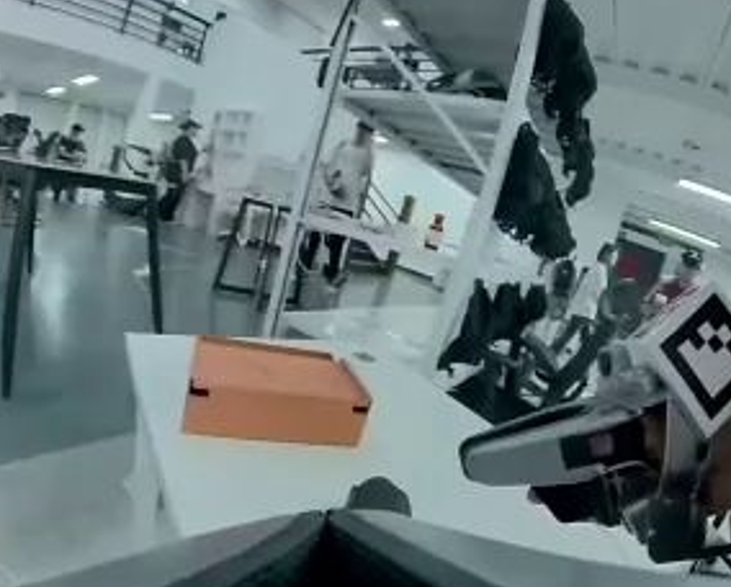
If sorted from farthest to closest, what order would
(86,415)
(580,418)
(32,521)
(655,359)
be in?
(86,415) → (32,521) → (580,418) → (655,359)

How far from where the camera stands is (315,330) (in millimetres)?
1344

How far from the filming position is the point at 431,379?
1046 mm

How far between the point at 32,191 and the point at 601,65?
163.71 inches

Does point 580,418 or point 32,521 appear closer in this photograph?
point 580,418

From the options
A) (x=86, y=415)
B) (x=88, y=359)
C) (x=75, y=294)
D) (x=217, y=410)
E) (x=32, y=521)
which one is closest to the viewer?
(x=217, y=410)

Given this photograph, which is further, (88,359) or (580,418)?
(88,359)

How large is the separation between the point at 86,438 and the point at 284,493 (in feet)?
3.008

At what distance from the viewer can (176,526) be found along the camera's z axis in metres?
0.304

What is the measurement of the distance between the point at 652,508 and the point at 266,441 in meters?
0.427

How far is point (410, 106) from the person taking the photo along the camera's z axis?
1.203m

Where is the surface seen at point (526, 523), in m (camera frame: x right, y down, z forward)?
(0.227, 0.307, 0.466)

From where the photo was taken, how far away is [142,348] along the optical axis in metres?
0.613

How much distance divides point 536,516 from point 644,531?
1.132ft

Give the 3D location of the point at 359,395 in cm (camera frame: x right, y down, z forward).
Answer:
(-0.7, 14.3, 53.3)

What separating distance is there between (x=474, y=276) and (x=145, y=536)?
1064 millimetres

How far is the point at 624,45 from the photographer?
8.676 feet

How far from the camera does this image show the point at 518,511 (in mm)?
488

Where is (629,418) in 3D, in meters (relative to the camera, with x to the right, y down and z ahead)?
(0.158, 0.070, 0.204)

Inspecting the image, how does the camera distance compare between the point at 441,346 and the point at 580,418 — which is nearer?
the point at 580,418

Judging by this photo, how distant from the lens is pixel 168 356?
24.16 inches

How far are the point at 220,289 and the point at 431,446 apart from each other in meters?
2.592

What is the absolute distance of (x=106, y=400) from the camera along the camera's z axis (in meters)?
1.132
